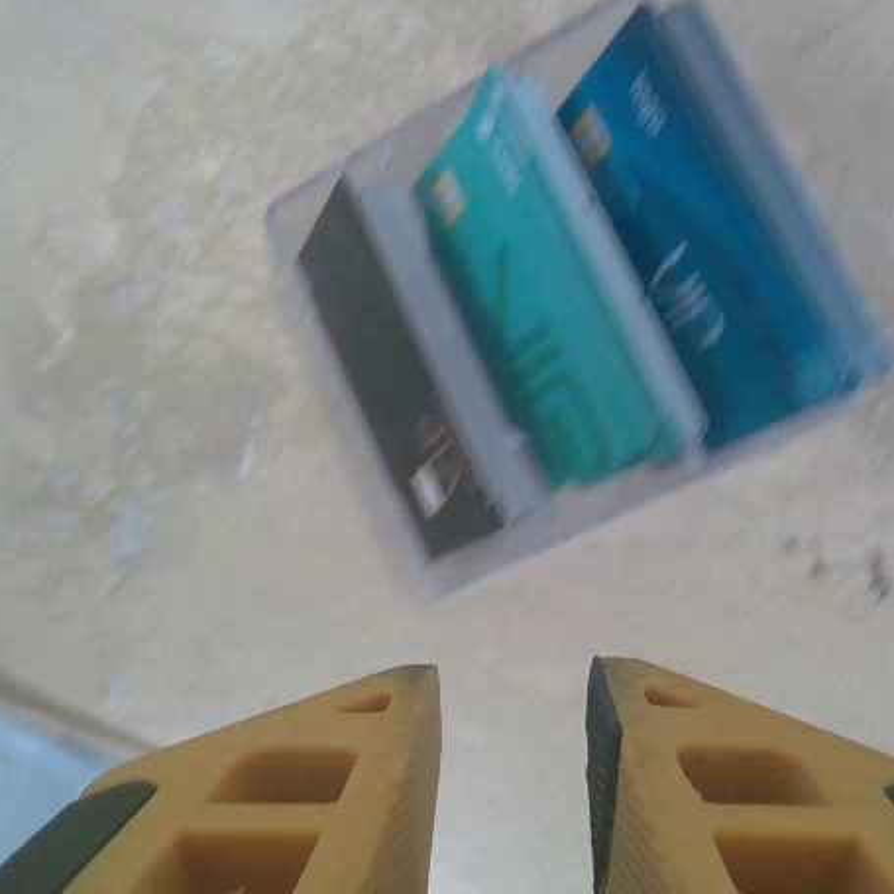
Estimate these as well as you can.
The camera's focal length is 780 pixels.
From the camera's view, does putting your hand on the left side of the teal credit card near (x=572, y=344) and pushing move the teal credit card near (x=572, y=344) toward the thin credit card near (x=761, y=354)?
a) no
b) yes
Answer: b
After rotating the image 360 degrees, does the thin credit card near (x=761, y=354) appear to the left of the teal credit card near (x=572, y=344)?
a) yes
b) no
Answer: b
